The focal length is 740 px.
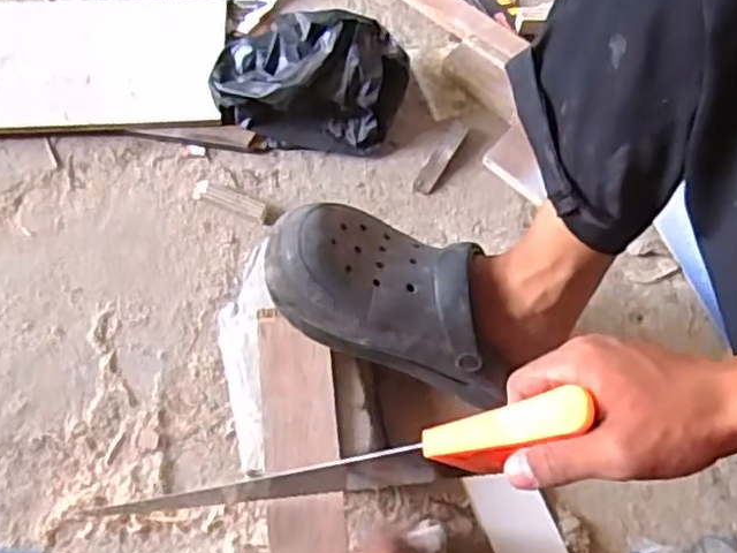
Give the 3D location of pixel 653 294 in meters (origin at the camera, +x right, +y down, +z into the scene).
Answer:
(0.282, 0.017, 0.735)

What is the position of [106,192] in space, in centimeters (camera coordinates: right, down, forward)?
(-26.7, -8.6, 75.9)

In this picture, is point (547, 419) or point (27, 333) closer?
point (547, 419)

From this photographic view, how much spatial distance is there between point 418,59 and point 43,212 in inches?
16.69

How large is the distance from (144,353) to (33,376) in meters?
0.098

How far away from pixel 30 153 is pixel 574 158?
0.553 metres

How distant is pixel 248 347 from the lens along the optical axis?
2.053ft

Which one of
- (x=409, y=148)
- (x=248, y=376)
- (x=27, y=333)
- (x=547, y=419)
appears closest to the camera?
(x=547, y=419)

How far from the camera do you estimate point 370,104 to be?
733mm

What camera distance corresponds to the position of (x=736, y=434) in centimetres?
35.3

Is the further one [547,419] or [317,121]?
[317,121]

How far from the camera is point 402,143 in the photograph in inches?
30.89

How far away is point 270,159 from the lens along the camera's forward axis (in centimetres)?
77.6

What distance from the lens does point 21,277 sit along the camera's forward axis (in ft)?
2.364

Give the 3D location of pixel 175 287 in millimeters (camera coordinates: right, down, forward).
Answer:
(-186, 9, 727)

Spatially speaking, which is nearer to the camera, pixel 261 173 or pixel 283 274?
pixel 283 274

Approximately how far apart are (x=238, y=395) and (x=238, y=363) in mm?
26

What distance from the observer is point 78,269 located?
723mm

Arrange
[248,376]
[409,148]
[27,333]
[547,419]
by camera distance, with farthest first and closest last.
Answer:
[409,148], [27,333], [248,376], [547,419]

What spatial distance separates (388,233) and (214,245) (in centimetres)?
20.7

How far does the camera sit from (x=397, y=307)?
574mm

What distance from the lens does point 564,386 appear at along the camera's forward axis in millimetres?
380

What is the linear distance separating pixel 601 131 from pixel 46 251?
53.1 cm
